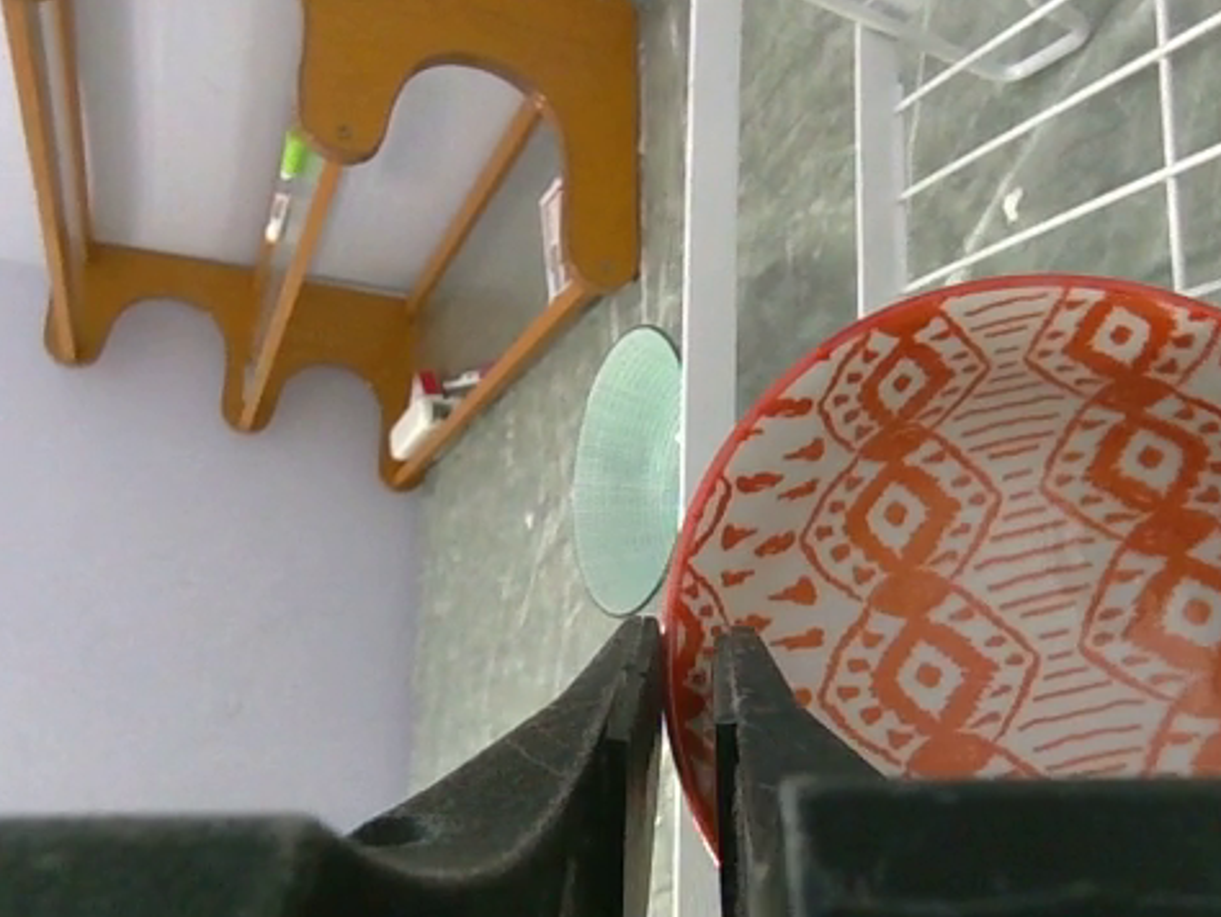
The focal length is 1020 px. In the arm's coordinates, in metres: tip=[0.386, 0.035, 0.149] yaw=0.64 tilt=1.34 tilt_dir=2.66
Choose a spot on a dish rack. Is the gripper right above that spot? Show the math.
Dish rack: pixel (887, 19)
Where the gripper would land: (845, 635)
Gap right in the image ~ -0.066 m, ignoring height (the point only appears right of the landing spot because of the viewpoint)
Gap up in the image ~ 0.176 m
Image right, in the arm's axes = (cos(yaw), sin(yaw)) = (cos(0.64), sin(0.64)) = (0.802, 0.597)
Image up, in the arm's axes = (-sin(yaw), cos(yaw)) = (-0.597, 0.802)
Move = gap right * image right + gap up * image up = -0.066 * (0.802, 0.597) + 0.176 * (-0.597, 0.802) = (-0.158, 0.102) m
Target = tip + move = (0.386, 0.035) + (-0.158, 0.102) = (0.228, 0.137) m
Length of the move = sqrt((-0.158)**2 + 0.102**2) = 0.188 m
Lined up (within 0.02 m)? 0.188 >= 0.02, so no
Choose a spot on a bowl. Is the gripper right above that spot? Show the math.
Bowl: pixel (1049, 524)
Where the gripper would land: (845, 635)
Gap right in the image ~ 0.017 m
Gap up in the image ~ 0.017 m
Image right, in the arm's axes = (cos(yaw), sin(yaw)) = (cos(0.64), sin(0.64)) = (0.802, 0.597)
Image up, in the arm's axes = (-sin(yaw), cos(yaw)) = (-0.597, 0.802)
Move = gap right * image right + gap up * image up = 0.017 * (0.802, 0.597) + 0.017 * (-0.597, 0.802) = (0.003, 0.024) m
Target = tip + move = (0.386, 0.035) + (0.003, 0.024) = (0.389, 0.059) m
Length of the move = sqrt(0.003**2 + 0.024**2) = 0.024 m
Lined up (within 0.02 m)? 0.024 >= 0.02, so no
